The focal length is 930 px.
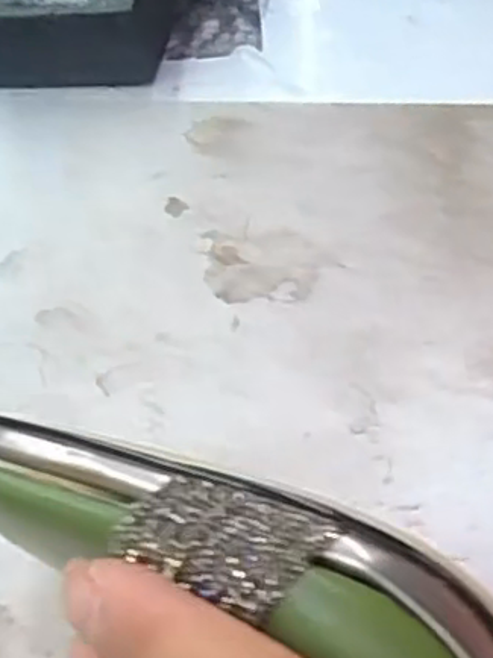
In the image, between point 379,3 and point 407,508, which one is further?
point 379,3

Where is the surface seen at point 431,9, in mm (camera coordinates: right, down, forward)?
(78, -135, 384)

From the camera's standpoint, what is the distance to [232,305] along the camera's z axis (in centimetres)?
29.8

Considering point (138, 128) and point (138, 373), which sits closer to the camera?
point (138, 373)

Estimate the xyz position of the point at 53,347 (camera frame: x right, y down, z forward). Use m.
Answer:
(-0.059, 0.006, 0.295)

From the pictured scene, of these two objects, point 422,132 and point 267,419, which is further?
point 422,132

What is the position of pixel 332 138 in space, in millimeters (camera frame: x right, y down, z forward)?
(32, -71, 341)

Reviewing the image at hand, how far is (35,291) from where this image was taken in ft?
1.01

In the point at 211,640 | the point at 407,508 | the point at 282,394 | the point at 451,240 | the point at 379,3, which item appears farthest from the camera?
the point at 379,3

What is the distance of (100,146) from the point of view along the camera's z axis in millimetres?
348

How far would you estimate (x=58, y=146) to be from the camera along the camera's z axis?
352mm

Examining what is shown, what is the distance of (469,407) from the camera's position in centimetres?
26.4

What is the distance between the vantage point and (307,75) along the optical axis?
1.190 feet

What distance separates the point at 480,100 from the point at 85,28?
15.0 centimetres

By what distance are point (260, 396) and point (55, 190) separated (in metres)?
0.12

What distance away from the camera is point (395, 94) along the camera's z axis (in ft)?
1.16

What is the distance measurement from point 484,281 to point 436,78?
105 millimetres

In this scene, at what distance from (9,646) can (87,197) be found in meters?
0.16

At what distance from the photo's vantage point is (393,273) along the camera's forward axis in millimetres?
298

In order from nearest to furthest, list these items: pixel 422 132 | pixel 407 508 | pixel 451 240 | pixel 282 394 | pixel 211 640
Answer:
pixel 211 640 → pixel 407 508 → pixel 282 394 → pixel 451 240 → pixel 422 132

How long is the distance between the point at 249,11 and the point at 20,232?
0.475 feet

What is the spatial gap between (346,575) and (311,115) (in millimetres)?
230

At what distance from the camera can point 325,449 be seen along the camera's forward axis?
0.26m
